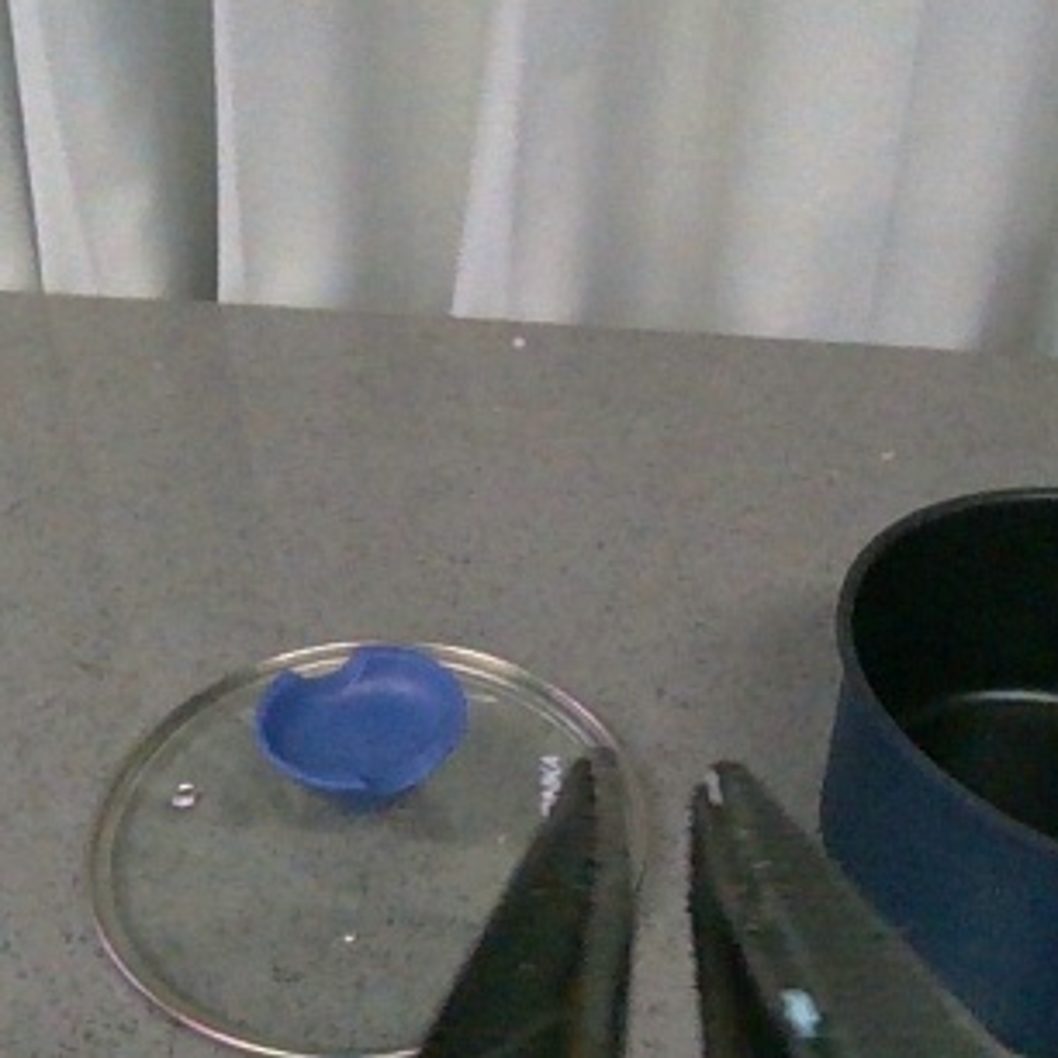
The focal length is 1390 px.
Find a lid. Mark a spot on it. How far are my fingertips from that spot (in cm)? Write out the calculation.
Where the fingertips would meet: at (643, 805), depth ~ 10.2 cm
Lid: at (292, 917), depth ~ 39.2 cm
Forward = object depth - fingertip depth = 39.2 - 10.2 = 29.0 cm
Right of the fingertips ~ -7.4 cm
Down from the fingertips ~ 9.3 cm
Straight-line distance = sqrt(forward**2 + right**2 + down**2) = sqrt(29.0**2 + (-7.4)**2 + 9.3**2) = 31.3 cm
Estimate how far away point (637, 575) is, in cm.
54.2
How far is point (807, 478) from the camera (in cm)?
60.7
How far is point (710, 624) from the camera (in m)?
0.52
